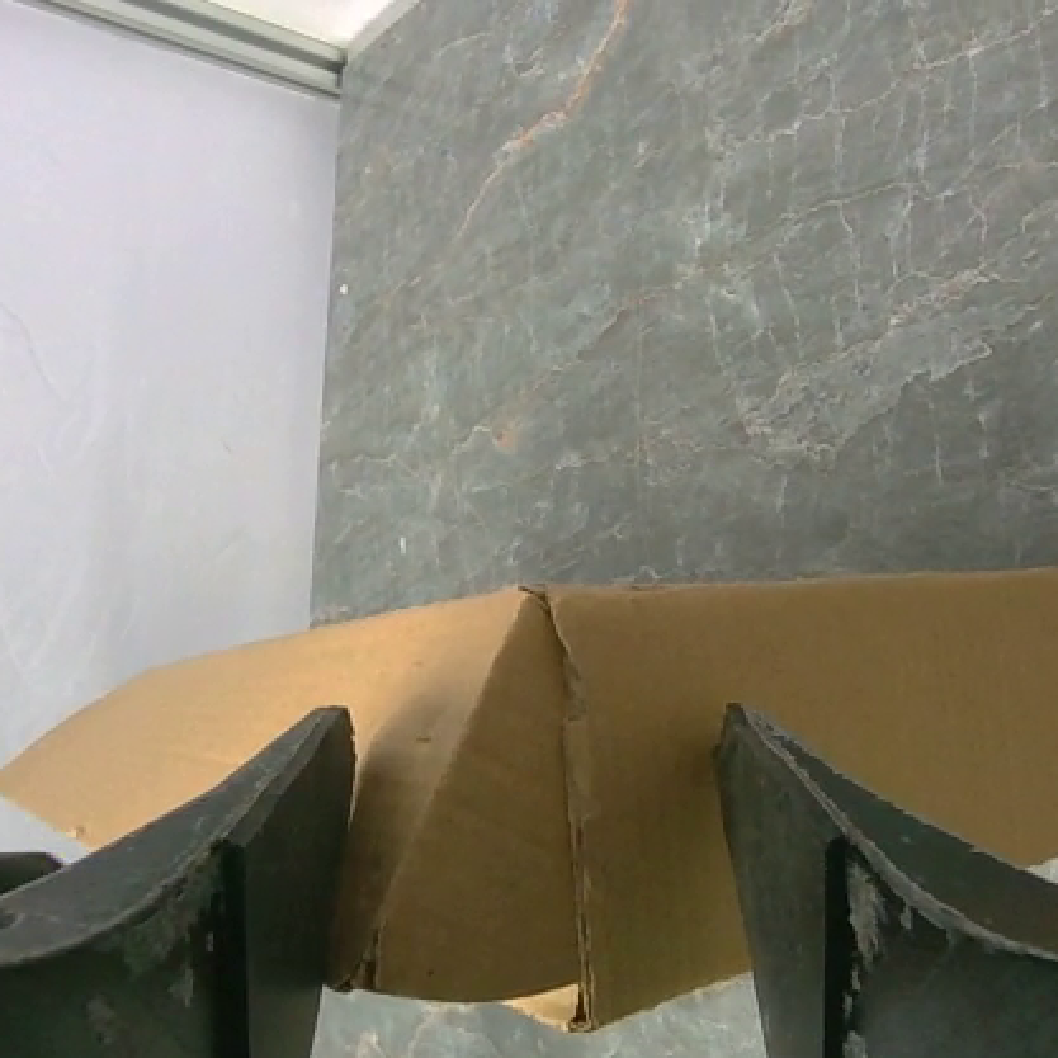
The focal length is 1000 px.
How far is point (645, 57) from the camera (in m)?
0.413
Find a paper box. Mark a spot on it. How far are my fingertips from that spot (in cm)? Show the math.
Where the fingertips would meet: pixel (533, 732), depth ≈ 14.9 cm
Paper box: pixel (534, 856), depth ≈ 13.2 cm
Forward = object depth - fingertip depth = 13.2 - 14.9 = -1.7 cm
Right of the fingertips ≈ 0.0 cm
Down from the fingertips ≈ 1.4 cm
Straight-line distance = sqrt(forward^2 + right^2 + down^2) = sqrt((-1.7)^2 + 0.0^2 + 1.4^2) = 2.2 cm
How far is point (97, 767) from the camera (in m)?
0.296
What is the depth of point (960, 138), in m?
0.291
